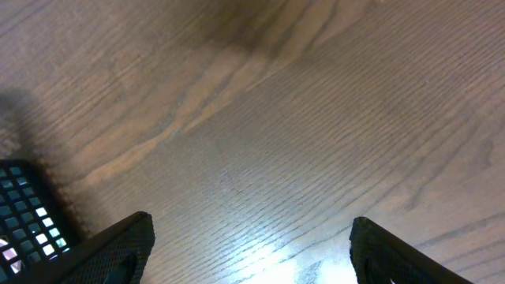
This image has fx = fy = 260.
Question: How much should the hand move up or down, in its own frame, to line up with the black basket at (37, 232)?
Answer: Down: 10.6 cm.

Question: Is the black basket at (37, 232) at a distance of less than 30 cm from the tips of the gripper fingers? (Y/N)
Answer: Y.

